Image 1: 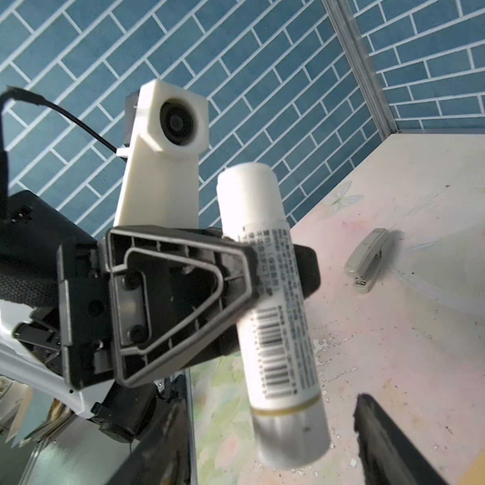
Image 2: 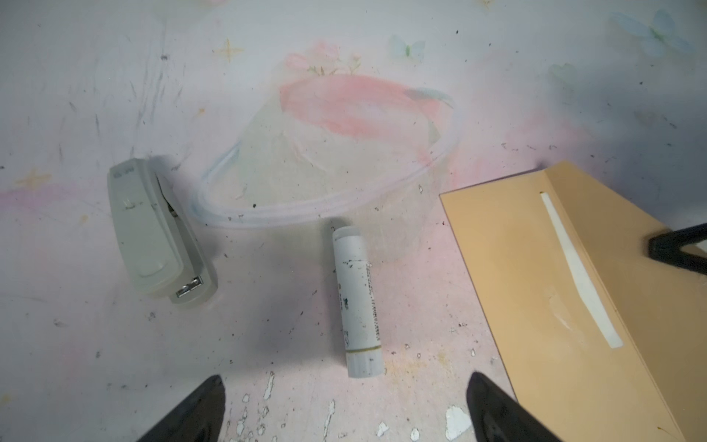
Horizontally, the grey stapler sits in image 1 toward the right.
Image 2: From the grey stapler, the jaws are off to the right as seen in the photo.
